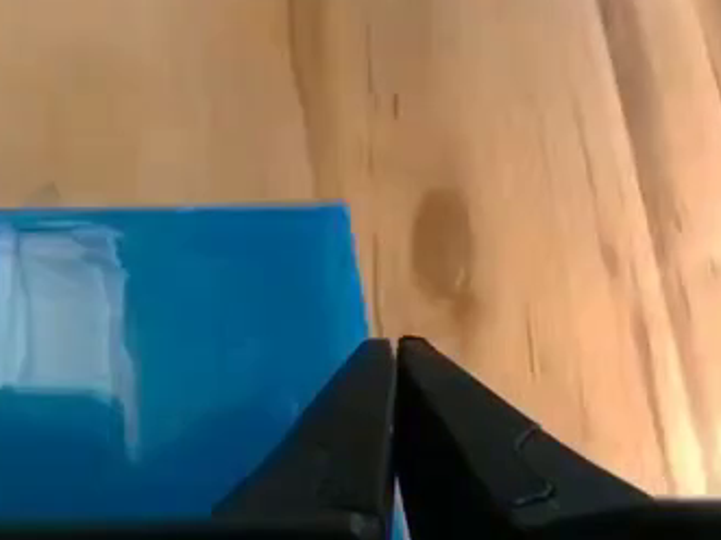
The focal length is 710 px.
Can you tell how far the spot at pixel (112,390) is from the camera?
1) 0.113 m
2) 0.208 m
1
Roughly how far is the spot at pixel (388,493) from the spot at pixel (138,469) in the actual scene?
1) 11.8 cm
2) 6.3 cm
2
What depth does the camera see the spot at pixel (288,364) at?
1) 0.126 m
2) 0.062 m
1
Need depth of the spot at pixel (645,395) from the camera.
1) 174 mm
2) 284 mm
1
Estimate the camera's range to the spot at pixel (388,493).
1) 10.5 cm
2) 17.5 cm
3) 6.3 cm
3
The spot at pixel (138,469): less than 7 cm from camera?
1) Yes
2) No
2
